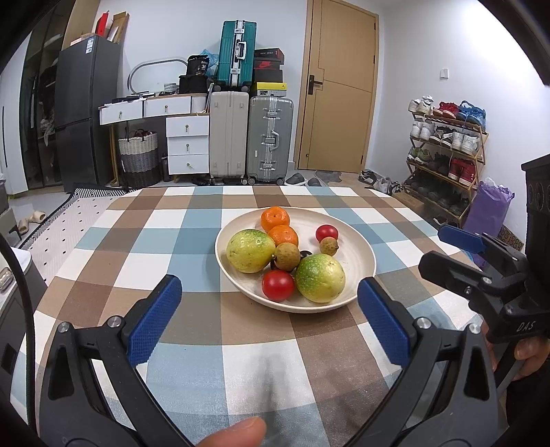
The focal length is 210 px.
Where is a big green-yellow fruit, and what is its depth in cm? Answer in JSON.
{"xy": [251, 249], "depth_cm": 24.1}
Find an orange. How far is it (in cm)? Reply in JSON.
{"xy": [275, 216], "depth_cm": 33.8}
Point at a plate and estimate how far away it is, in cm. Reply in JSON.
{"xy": [356, 255], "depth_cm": 29.8}
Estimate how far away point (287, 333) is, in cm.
19.5
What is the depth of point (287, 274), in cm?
23.0
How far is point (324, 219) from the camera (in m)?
0.38
